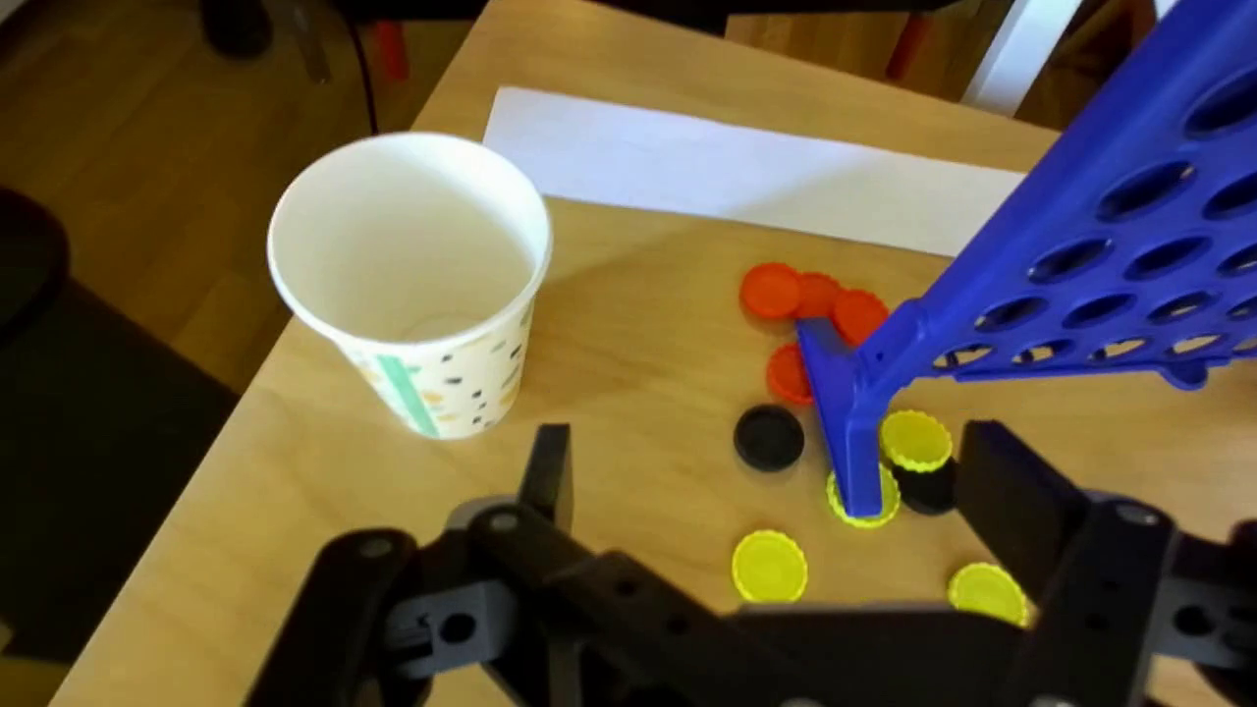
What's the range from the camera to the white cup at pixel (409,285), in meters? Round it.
Looks like 0.29 m.

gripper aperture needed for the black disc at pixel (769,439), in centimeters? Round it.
Something like 3 cm.

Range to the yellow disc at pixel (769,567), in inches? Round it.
About 12 in.

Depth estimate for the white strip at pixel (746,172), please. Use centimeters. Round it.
Roughly 40 cm.

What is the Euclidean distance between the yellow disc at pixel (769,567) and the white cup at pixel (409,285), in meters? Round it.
About 0.19 m, straight-line.

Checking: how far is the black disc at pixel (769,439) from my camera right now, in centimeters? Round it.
32 cm, roughly.

